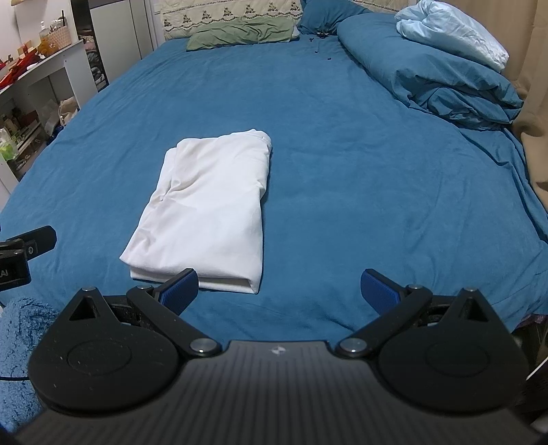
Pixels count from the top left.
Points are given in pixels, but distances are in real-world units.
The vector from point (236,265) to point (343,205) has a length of 18.0 centimeters.
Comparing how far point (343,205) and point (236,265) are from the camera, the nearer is point (236,265).
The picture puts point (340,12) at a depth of 115.4 centimeters.
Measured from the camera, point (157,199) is 37.4 centimeters away.
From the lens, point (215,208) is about 35.5 centimeters away.
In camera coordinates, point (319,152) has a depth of 46.5 centimeters.
